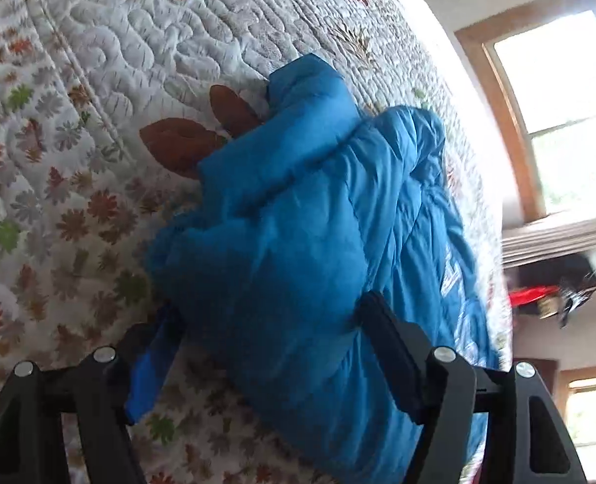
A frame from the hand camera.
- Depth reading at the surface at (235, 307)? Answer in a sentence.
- The camera depth at the surface at (235, 307) is 9.1 centimetres.
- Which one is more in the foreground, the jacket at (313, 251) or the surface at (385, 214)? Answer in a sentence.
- Comparing the jacket at (313, 251) with the surface at (385, 214), the nearer to the camera is the jacket at (313, 251).
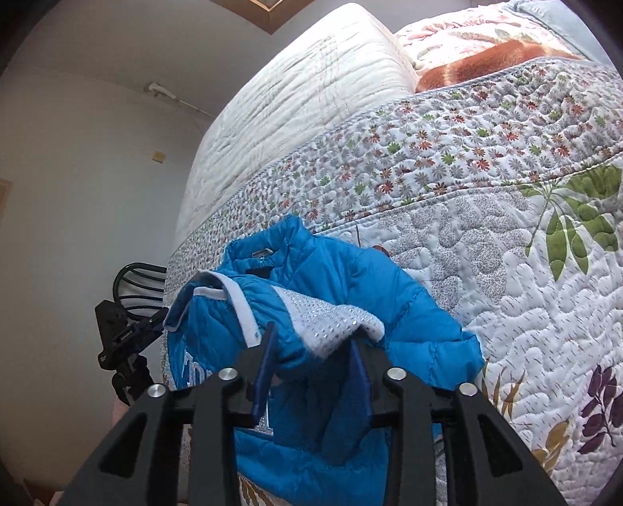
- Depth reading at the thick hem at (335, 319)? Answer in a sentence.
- The camera depth at the thick hem at (335, 319) is 11.7 centimetres.
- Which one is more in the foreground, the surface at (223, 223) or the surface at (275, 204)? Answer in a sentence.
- Comparing the surface at (223, 223) with the surface at (275, 204), the nearer to the camera is the surface at (275, 204).
